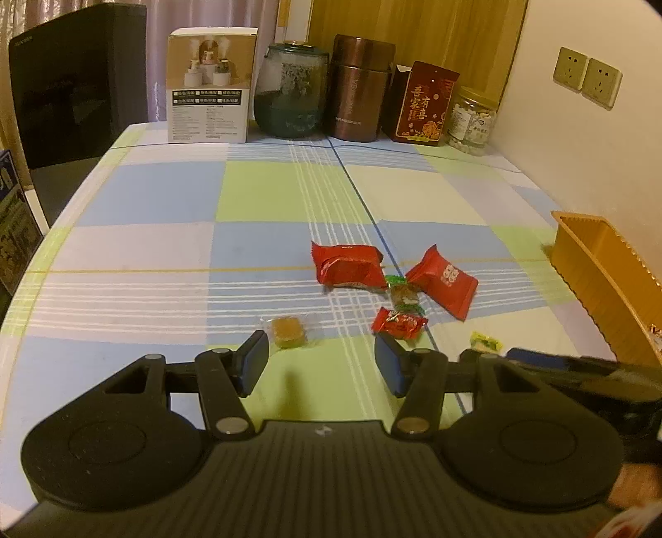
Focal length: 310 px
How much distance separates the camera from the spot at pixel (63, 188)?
about 57.7 cm
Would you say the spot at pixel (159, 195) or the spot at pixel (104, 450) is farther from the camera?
the spot at pixel (159, 195)
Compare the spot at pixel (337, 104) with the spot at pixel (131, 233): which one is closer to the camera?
the spot at pixel (131, 233)
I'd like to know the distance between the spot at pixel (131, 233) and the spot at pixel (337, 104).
about 39.8 cm
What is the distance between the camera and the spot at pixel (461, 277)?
about 25.9 cm
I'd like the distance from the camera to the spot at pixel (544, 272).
about 32.7 cm
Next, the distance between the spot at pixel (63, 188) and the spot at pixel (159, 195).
about 55.2 cm
